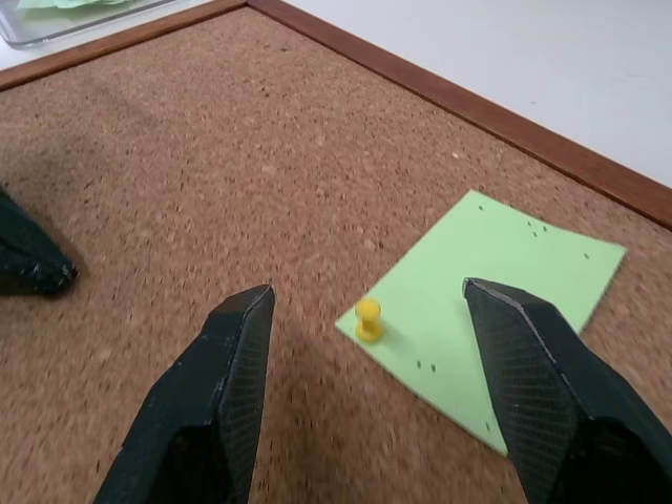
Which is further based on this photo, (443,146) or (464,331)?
(443,146)

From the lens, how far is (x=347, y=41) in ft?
0.741

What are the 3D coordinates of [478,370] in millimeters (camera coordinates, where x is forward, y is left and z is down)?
(110, -39, 31)

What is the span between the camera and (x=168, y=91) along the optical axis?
20.1 cm

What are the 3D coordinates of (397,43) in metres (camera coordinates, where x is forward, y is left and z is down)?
(0.237, -0.037, -0.120)

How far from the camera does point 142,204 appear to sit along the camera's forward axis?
153 mm

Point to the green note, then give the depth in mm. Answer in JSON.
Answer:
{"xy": [441, 282], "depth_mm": 127}

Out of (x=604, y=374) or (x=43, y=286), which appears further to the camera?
(x=43, y=286)

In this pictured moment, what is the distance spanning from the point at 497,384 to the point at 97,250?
0.429ft

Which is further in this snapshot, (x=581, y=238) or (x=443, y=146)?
(x=443, y=146)

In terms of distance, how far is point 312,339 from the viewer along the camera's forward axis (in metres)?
0.117

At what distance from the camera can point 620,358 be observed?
0.111 m

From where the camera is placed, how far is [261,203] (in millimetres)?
152

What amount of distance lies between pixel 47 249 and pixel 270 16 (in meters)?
0.199

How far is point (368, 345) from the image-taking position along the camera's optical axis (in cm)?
11.5

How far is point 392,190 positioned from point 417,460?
9.2 centimetres

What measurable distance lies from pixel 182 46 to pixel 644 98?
9.50 inches

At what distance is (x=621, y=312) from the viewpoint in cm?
12.0
